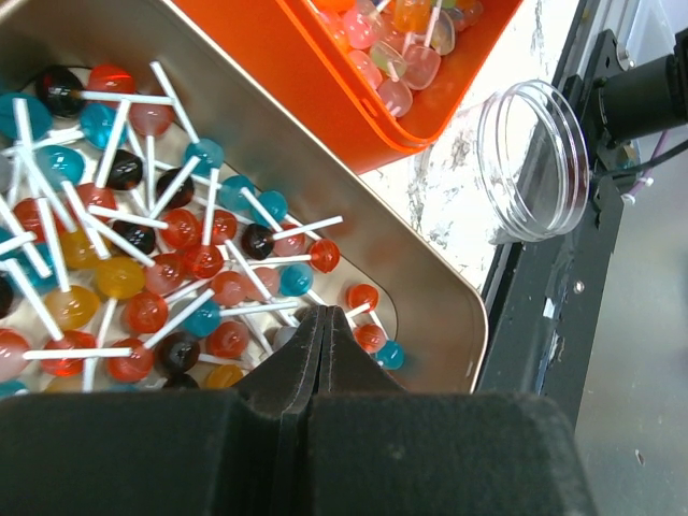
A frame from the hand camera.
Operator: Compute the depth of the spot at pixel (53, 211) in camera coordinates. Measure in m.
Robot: 0.125 m
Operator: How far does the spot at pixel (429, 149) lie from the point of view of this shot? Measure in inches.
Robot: 10.1 in
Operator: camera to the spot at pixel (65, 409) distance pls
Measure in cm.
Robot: 3.3 cm
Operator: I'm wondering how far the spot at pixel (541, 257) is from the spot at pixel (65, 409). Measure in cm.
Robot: 34.1 cm
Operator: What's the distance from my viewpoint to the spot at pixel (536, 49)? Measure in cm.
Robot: 34.9 cm
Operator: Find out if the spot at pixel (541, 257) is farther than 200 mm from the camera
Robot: Yes
